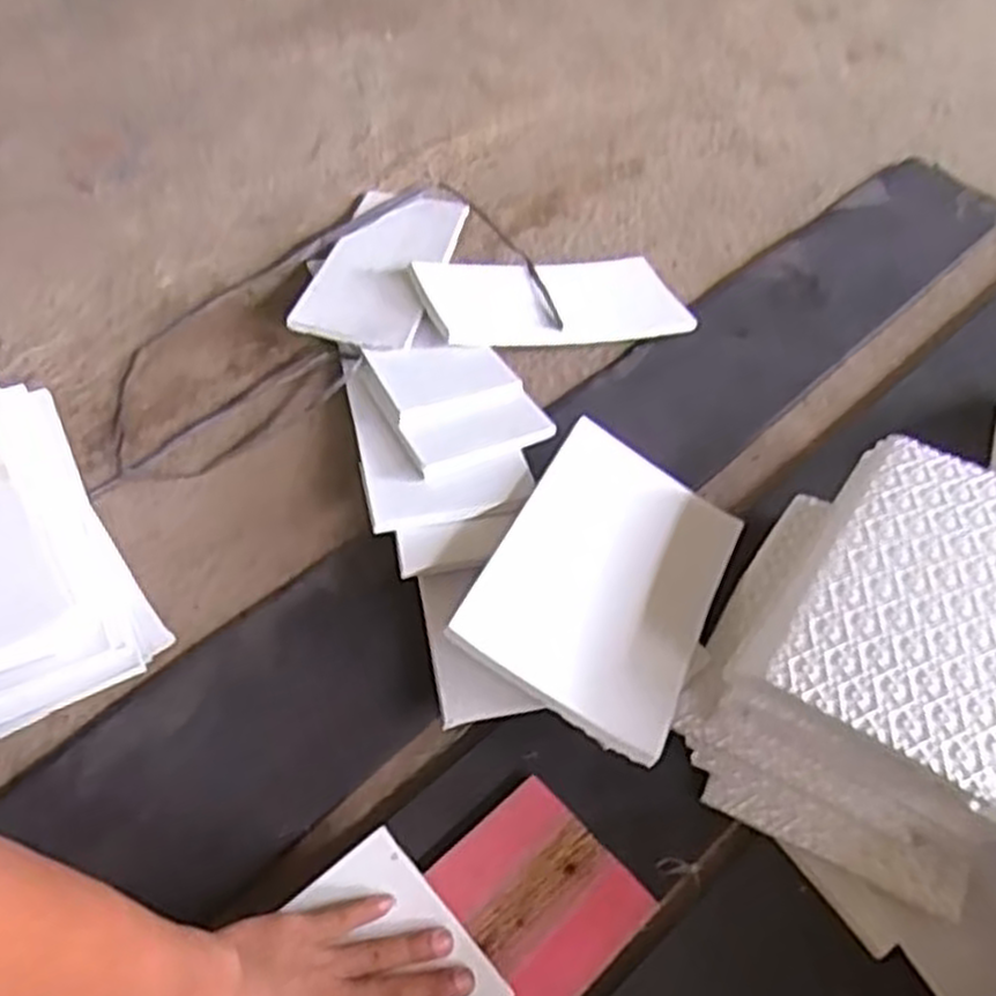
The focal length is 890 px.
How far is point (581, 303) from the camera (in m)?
0.939
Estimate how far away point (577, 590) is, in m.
0.710
